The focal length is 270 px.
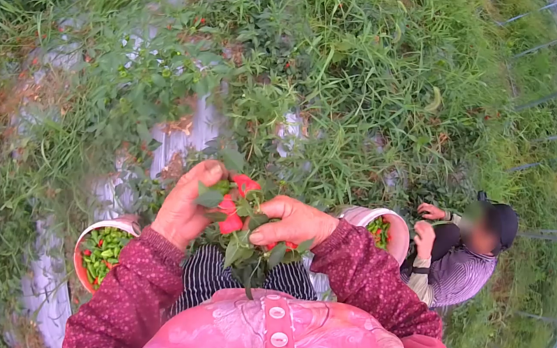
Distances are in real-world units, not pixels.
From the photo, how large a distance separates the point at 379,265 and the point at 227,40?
46.55 inches

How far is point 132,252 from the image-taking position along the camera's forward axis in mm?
305

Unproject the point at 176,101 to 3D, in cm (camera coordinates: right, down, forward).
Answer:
(-47.8, -34.7, 116.3)

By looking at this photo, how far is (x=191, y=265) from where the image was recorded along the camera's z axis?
750 mm

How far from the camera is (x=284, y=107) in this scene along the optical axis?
86.5 centimetres

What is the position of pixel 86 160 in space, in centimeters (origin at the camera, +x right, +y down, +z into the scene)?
(-89.9, -6.0, 101.9)

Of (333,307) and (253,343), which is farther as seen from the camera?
(333,307)

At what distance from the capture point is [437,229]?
1211mm

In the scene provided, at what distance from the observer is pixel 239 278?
2.658 feet

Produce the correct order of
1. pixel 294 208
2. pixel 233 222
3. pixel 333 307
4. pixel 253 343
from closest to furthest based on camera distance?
pixel 253 343, pixel 333 307, pixel 233 222, pixel 294 208

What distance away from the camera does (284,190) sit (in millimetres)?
1018

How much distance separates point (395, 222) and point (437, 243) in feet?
1.276

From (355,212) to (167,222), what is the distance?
0.948 metres

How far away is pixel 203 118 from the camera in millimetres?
1175

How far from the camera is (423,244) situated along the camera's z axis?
94.3 cm

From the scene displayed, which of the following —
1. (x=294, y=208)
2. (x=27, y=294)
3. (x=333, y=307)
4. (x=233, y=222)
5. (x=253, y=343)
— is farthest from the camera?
(x=27, y=294)

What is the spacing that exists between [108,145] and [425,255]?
56.54 inches

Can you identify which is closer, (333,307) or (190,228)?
(333,307)

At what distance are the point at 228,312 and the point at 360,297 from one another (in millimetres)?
185

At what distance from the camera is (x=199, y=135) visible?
119.7 centimetres

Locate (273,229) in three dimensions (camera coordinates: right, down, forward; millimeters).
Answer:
(-5, 65, 309)

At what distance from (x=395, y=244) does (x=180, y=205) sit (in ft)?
3.644
